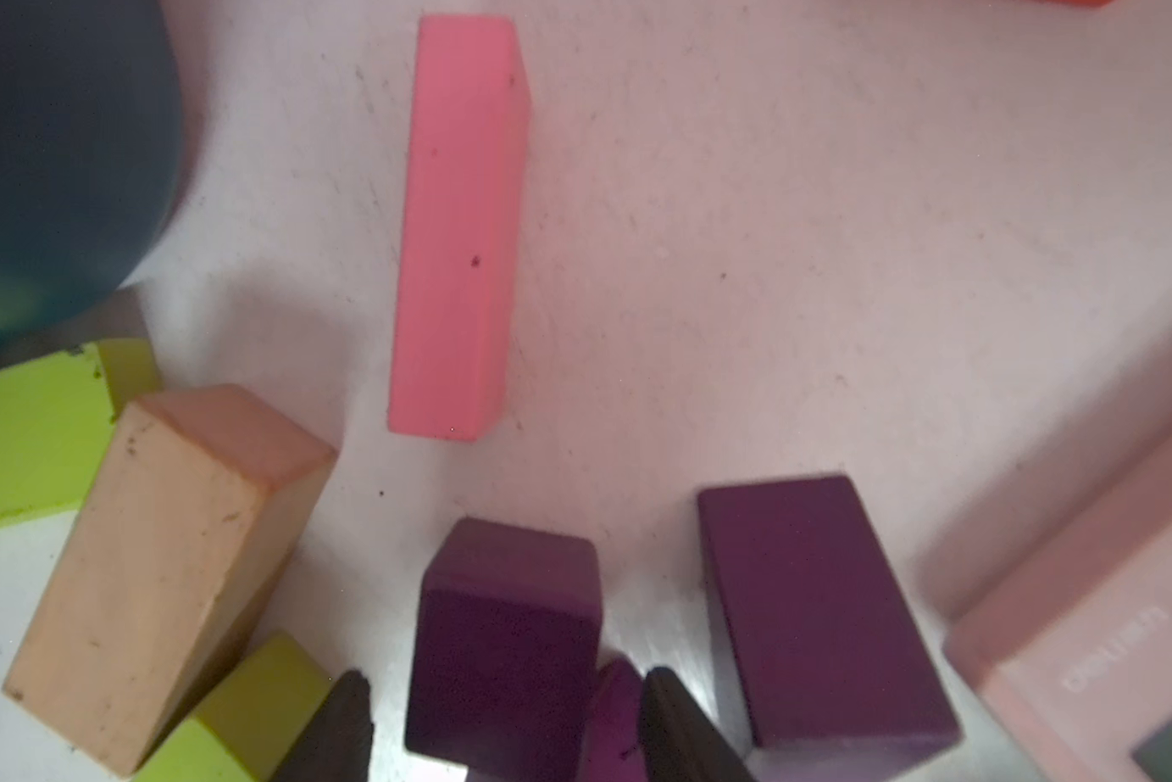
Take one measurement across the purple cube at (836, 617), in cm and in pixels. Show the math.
Actual size ≈ 3.2 cm
Endpoints: (723, 667), (899, 591)
Apparent size = √((899 − 723)² + (667 − 591)²) = 192 px
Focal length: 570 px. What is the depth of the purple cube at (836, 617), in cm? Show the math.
Distance = focal length × actual size ÷ apparent size = 570 × 3.2 ÷ 192 = 9.5 cm
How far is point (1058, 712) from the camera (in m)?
0.092
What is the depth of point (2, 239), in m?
0.086
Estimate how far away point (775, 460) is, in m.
0.113
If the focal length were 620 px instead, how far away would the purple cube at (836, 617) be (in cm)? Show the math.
Distance = focal length × actual size ÷ apparent size = 620 × 3.2 ÷ 192 = 10.3 cm
